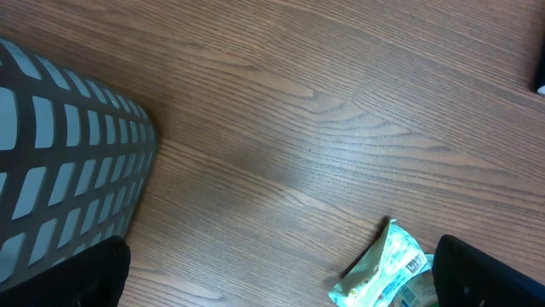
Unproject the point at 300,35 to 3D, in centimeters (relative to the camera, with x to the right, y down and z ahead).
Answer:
(3.2, -14.6, 33.7)

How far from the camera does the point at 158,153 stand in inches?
13.55

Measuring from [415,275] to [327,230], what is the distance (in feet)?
0.38

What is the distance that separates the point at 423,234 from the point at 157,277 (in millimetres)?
346

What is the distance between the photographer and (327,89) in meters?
0.34

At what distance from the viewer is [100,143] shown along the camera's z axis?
7.44 inches

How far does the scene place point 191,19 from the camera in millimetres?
335

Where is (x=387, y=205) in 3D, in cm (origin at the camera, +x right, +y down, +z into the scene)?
(14.3, 6.4, 34.9)

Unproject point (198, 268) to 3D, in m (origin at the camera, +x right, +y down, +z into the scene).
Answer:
(-0.097, 0.145, 0.354)

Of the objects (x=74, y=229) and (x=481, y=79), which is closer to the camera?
(x=74, y=229)

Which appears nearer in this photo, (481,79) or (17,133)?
(17,133)

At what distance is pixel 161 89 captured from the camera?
1.115 ft

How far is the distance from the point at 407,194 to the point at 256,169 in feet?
0.63

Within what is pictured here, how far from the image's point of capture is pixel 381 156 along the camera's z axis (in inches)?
13.61

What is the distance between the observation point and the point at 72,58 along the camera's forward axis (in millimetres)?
337

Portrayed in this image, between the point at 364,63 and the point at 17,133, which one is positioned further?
the point at 364,63

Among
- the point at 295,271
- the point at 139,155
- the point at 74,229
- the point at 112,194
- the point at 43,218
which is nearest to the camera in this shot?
the point at 43,218

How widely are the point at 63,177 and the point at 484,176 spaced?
43.3 cm

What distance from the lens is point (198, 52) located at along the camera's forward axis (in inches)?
13.30

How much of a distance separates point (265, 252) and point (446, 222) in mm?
235

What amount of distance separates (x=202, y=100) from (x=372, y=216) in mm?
258

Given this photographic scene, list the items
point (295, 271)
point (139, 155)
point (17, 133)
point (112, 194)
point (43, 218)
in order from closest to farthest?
point (17, 133) < point (43, 218) < point (112, 194) < point (139, 155) < point (295, 271)

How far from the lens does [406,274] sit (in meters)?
0.33
